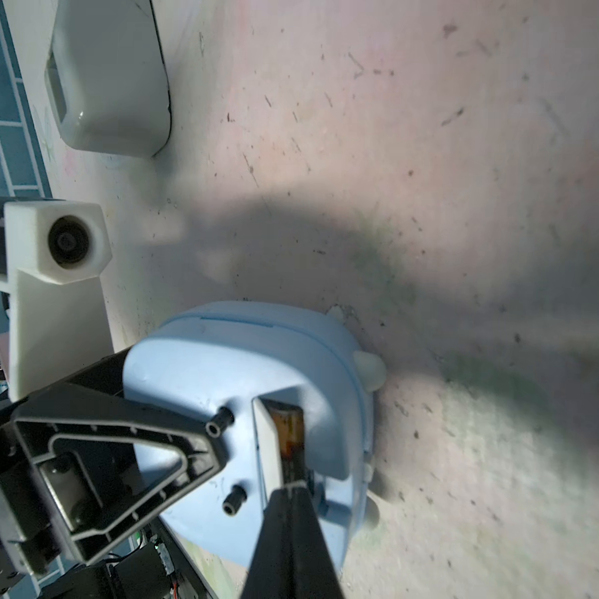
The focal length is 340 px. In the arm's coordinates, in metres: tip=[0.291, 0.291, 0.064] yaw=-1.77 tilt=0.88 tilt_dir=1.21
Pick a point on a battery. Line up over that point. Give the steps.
Battery: pixel (294, 441)
Spot straight below the gripper: (324, 474)
Gap right in the image ~ -0.006 m
Gap up in the image ~ 0.011 m
Image right, in the arm's axes = (cos(yaw), sin(yaw)) = (cos(-1.77), sin(-1.77)) = (-0.198, -0.980)
Image up, in the arm's axes = (-sin(yaw), cos(yaw)) = (0.980, -0.198)
Move = gap right * image right + gap up * image up = -0.006 * (-0.198, -0.980) + 0.011 * (0.980, -0.198) = (0.012, 0.004) m
New position = tip + move = (0.291, 0.291) + (0.012, 0.004) = (0.303, 0.295) m
Distance to move = sqrt(0.012**2 + 0.004**2) = 0.013 m
Lined up before the move (within 0.02 m)? 0.013 < 0.02, so yes
